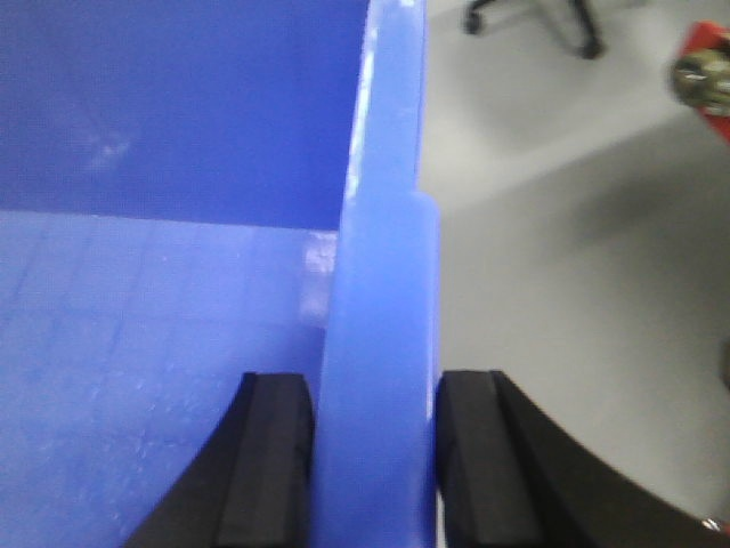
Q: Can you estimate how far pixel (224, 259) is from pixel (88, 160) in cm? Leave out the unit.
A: 8.5
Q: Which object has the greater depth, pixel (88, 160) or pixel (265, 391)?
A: pixel (88, 160)
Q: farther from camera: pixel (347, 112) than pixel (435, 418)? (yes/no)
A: Yes
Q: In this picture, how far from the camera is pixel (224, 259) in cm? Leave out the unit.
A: 32.0
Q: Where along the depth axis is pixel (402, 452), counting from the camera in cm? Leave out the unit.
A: 10.6
